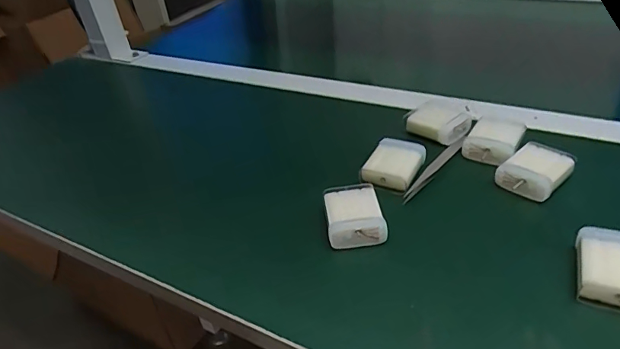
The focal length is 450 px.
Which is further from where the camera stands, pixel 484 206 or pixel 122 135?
pixel 122 135

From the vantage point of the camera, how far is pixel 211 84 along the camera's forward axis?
0.630 metres

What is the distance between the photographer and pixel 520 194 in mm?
353

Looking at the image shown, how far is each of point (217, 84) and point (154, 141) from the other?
0.263 m

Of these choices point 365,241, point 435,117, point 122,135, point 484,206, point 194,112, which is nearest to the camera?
point 365,241

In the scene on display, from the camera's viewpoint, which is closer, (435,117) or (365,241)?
(365,241)

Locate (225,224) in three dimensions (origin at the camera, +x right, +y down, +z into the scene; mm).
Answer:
(-181, 107, 976)

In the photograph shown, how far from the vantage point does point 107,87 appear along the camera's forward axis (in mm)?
723

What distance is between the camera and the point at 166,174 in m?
0.900

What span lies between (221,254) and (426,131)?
0.712 meters

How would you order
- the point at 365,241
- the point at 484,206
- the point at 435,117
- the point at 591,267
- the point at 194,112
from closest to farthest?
1. the point at 591,267
2. the point at 365,241
3. the point at 484,206
4. the point at 435,117
5. the point at 194,112

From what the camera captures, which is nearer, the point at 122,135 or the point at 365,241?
the point at 365,241

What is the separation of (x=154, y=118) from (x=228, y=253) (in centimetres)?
37.7

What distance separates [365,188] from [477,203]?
9.6 centimetres

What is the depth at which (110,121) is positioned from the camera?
78.8 centimetres

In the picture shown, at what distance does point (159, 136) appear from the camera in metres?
0.810

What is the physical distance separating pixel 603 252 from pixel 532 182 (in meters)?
0.083

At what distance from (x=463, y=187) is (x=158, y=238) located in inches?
32.72

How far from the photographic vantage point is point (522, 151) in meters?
0.376

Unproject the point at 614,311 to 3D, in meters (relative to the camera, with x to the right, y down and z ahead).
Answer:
(0.178, 0.080, 0.266)

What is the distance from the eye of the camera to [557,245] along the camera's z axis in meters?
0.311

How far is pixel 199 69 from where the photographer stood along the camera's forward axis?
0.629m

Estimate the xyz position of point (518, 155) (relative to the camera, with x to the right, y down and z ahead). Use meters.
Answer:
(0.171, -0.016, 0.372)
